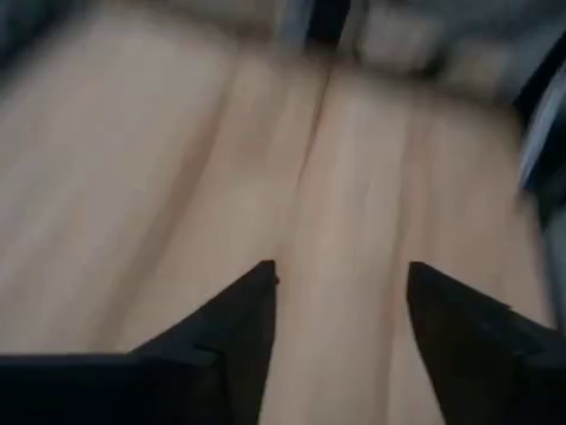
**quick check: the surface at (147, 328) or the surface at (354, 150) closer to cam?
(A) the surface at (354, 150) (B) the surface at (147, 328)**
B

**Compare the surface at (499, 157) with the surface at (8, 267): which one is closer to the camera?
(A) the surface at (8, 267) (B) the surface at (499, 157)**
A

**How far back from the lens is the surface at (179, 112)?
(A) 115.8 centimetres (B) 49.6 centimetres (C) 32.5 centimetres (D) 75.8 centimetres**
B

